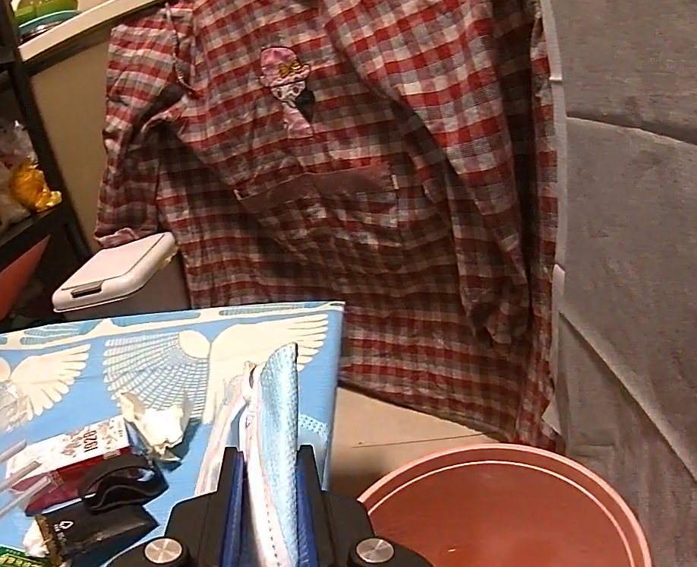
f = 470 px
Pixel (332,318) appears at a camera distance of 51.3 centimetres.
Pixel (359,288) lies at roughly 79.3 centimetres from the camera.
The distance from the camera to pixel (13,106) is 73.4 centimetres.
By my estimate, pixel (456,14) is 42.0 centimetres from the camera.
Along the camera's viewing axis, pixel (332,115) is 64.8 centimetres out.
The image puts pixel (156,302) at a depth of 77.8 centimetres.
